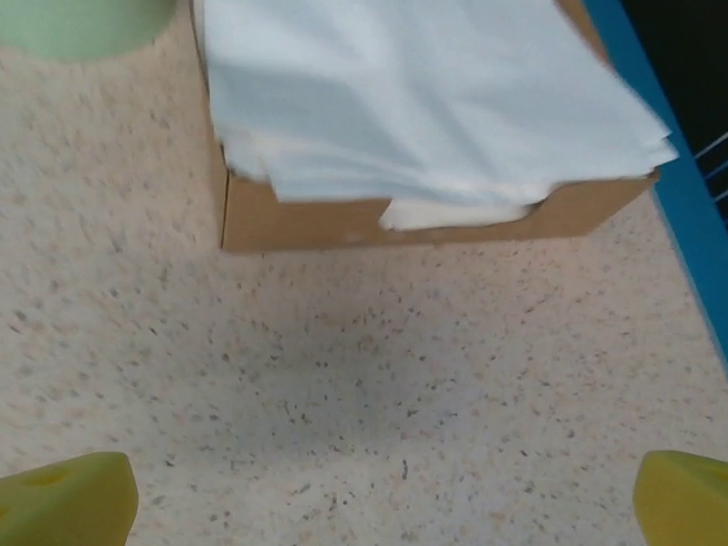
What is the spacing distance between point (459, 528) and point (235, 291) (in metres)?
0.137

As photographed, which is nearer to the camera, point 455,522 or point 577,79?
point 455,522

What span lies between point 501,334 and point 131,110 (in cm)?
20.9

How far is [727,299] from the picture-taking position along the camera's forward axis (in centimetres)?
31.5

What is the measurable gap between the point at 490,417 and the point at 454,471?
31mm

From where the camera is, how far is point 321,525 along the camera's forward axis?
0.190 m

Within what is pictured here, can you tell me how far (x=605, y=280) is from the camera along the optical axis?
0.930ft

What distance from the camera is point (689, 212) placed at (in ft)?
1.121

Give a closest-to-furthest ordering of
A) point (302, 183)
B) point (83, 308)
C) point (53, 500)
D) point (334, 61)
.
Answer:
point (53, 500) → point (302, 183) → point (83, 308) → point (334, 61)

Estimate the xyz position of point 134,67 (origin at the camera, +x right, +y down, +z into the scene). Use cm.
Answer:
(-11.4, -10.2, 25.6)

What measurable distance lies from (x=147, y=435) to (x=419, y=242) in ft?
0.485

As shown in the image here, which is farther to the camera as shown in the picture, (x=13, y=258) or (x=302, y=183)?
(x=13, y=258)

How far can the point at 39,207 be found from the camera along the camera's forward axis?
0.213m

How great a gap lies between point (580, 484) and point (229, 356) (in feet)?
0.551

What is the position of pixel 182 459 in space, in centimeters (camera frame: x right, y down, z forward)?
(-6.8, 7.0, 18.7)

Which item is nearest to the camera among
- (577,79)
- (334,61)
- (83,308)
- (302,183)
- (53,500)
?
(53,500)

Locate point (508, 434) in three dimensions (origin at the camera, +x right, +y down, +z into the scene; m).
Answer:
(0.066, 0.074, 0.227)

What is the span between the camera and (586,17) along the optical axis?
0.288 m

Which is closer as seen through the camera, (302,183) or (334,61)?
(302,183)

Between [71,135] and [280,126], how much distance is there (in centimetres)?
11.1

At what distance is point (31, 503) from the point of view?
7.0 cm

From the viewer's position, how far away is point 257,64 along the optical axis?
203mm

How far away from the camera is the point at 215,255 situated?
0.226 m
